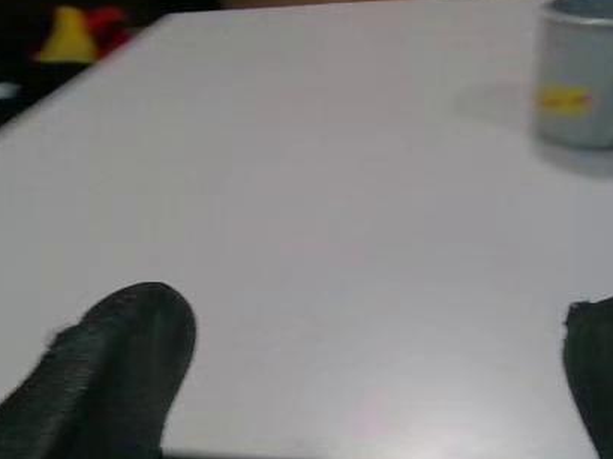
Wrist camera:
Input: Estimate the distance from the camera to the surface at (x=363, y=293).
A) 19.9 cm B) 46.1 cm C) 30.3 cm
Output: C)
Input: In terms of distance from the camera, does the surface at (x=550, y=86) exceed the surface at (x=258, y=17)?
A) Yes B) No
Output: B)
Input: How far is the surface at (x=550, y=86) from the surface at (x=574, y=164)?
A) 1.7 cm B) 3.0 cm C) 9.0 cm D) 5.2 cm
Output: D)
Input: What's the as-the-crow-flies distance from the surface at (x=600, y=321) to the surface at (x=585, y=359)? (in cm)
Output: 0.8 cm.
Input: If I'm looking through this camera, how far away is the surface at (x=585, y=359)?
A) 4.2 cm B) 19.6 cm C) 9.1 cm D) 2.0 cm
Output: C)
